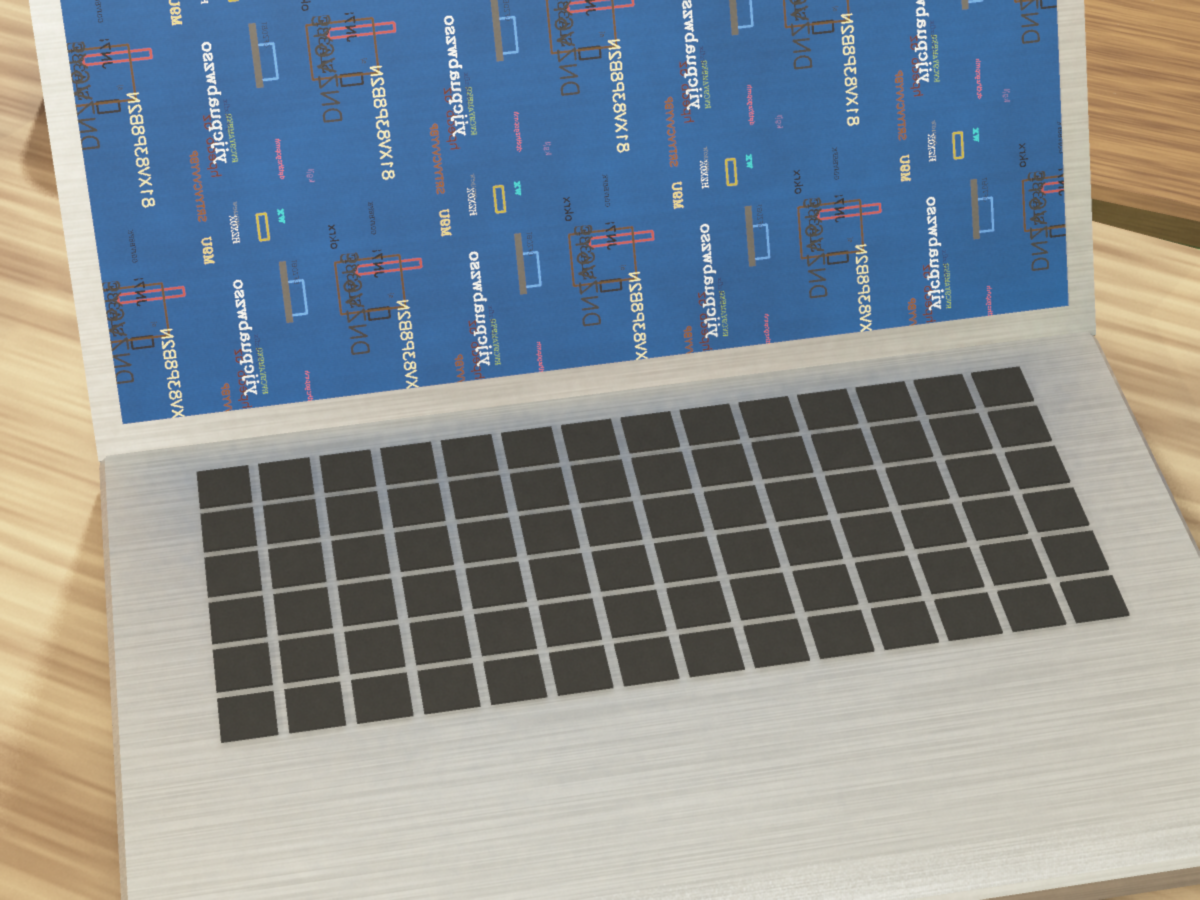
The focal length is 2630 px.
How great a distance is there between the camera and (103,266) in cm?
80.2

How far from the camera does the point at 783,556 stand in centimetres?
78.2

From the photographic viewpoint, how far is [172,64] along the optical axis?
78.8 centimetres

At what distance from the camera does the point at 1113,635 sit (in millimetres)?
757

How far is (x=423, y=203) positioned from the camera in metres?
0.81

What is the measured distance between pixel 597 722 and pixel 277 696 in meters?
0.09

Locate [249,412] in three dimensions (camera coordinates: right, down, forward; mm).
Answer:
(-110, -12, 821)

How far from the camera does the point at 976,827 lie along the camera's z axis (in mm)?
706

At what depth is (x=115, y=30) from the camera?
0.78 metres

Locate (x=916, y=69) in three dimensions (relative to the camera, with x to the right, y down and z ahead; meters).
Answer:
(0.099, -0.119, 0.823)

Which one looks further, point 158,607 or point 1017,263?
point 1017,263

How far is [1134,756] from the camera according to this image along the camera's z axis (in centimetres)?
72.3

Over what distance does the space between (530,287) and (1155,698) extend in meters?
0.23

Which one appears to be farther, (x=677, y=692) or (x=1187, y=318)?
(x=1187, y=318)

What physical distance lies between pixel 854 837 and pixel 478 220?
0.23m

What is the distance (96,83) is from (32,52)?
0.753ft

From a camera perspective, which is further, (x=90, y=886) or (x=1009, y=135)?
(x=1009, y=135)
